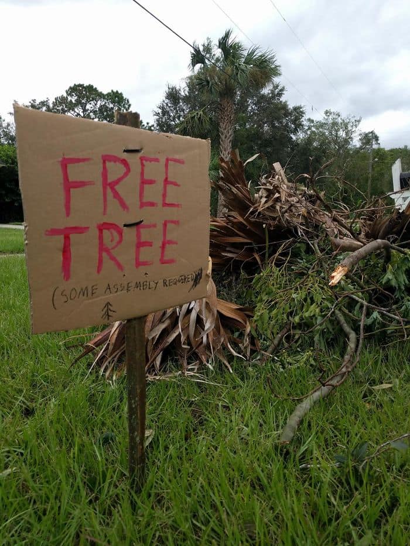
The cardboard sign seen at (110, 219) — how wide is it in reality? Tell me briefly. I'd estimate 0.49 m.
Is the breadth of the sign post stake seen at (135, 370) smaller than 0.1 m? Yes.
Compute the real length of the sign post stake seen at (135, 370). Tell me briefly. close to 1.06 m
